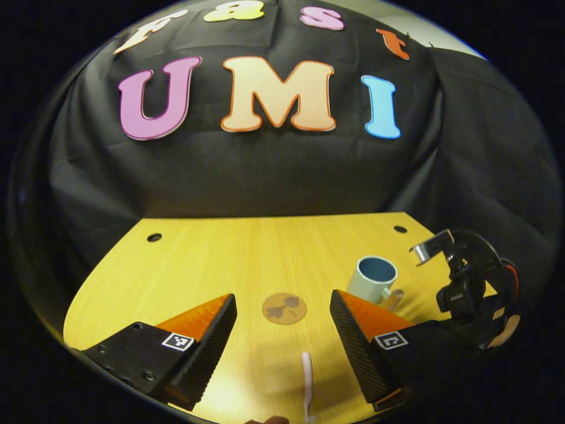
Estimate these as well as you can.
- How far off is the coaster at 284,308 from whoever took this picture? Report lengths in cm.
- 30.9 cm
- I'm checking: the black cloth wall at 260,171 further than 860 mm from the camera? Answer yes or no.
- No
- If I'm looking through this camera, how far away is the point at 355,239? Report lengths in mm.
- 564 mm
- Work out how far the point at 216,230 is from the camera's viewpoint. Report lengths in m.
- 0.570 m
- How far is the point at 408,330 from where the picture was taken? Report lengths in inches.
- 2.4 in
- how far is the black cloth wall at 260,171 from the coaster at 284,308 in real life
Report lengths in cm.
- 46.3 cm
